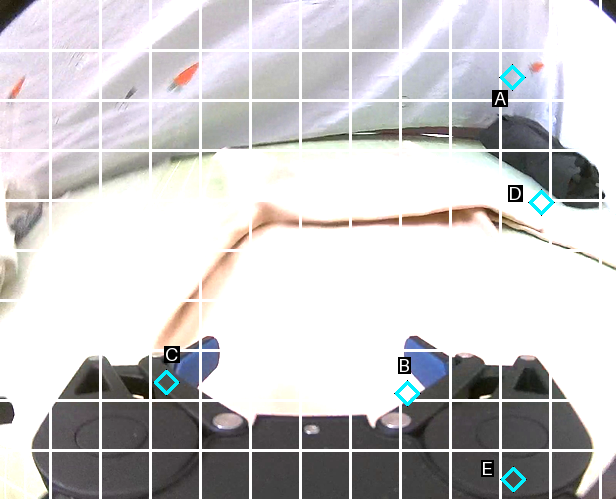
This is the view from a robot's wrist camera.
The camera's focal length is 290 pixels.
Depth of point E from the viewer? 3.2 cm
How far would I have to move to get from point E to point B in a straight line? 13.5 cm
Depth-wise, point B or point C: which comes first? Point C
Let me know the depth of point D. 38.3 cm
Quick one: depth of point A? 46.0 cm
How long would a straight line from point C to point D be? 56.2 cm
